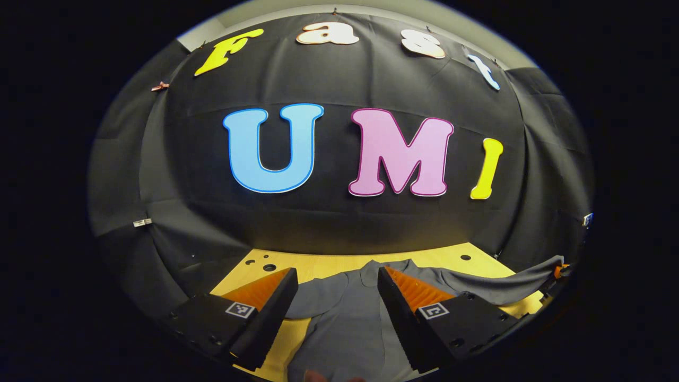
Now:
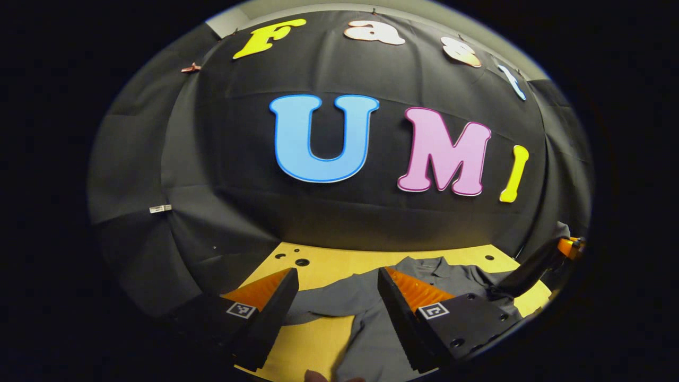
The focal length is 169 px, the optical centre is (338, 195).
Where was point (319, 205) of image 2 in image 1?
[276, 213]
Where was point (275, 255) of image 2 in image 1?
[245, 262]
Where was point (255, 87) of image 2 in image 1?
[212, 104]
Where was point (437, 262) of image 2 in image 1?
[405, 265]
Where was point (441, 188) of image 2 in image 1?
[398, 190]
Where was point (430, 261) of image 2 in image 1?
[397, 264]
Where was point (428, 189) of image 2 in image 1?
[383, 192]
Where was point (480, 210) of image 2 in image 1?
[447, 210]
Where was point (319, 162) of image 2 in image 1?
[269, 173]
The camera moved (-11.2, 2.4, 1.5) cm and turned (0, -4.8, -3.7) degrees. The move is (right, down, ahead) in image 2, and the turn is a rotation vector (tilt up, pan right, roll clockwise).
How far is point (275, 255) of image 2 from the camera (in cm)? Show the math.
Match in image 1: (245, 262)
Lens distortion: too large to triangulate
Estimated depth ≈ 58.9 cm
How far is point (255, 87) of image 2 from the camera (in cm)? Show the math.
Match in image 1: (212, 104)
Lens distortion: too large to triangulate
Estimated depth ≈ 42.2 cm
